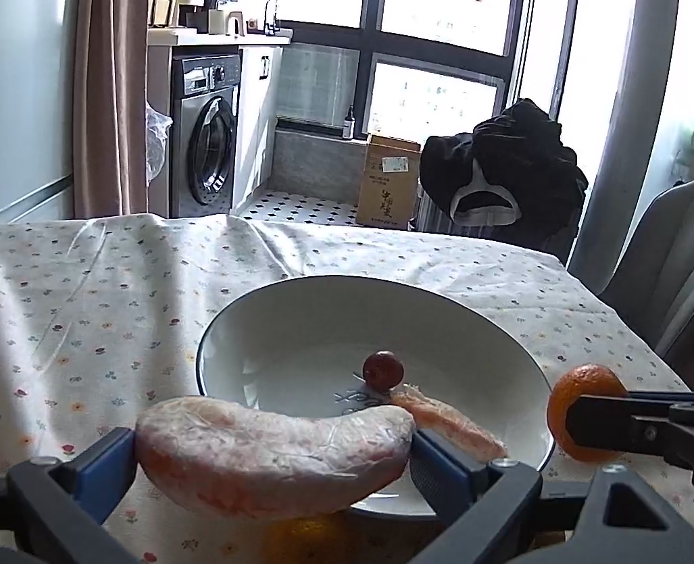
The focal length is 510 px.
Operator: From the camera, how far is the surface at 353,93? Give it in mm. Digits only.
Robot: 2753
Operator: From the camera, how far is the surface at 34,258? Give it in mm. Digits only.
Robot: 388
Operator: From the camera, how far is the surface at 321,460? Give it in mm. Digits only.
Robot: 121
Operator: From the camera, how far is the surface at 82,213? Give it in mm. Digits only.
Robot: 1094
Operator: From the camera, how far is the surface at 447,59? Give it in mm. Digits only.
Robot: 2551
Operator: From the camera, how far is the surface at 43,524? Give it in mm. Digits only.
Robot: 61
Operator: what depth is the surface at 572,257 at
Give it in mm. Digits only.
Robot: 1355
